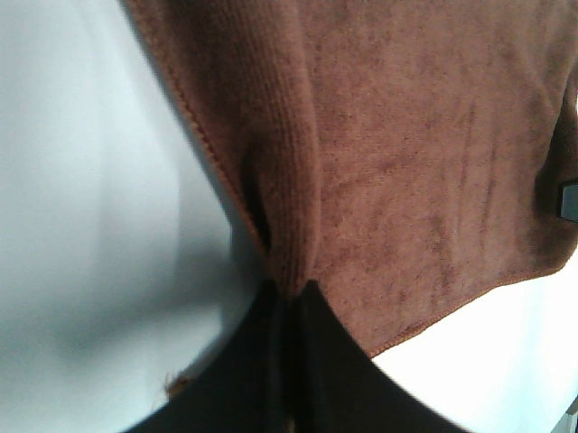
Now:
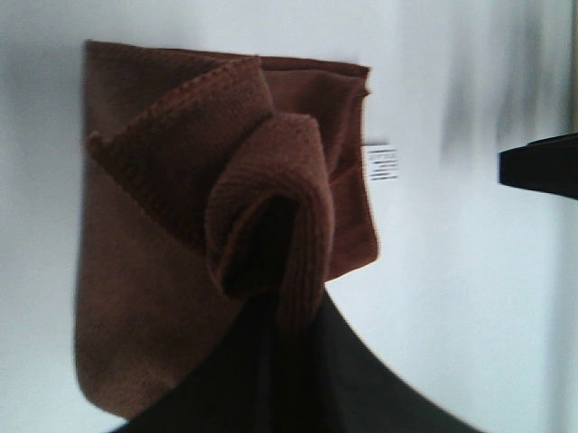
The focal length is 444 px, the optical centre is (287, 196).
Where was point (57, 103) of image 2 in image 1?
out of view
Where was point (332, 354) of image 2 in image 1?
on the gripper
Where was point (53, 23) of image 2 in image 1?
out of view
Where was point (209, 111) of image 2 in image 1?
moved
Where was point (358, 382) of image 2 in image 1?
on the gripper
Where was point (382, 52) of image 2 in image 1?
out of view
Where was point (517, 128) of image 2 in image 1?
out of view
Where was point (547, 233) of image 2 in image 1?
out of view
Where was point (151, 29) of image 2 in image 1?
out of view
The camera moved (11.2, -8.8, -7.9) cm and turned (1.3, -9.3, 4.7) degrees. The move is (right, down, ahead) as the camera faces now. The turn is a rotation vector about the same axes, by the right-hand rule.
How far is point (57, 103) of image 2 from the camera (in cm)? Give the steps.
Same point in image 1: out of view, so can't triangulate
Estimated depth ~ 19.8 cm
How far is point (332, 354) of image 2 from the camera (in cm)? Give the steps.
Same point in image 1: it moves with the camera, so can't triangulate
Estimated depth ~ 8.2 cm
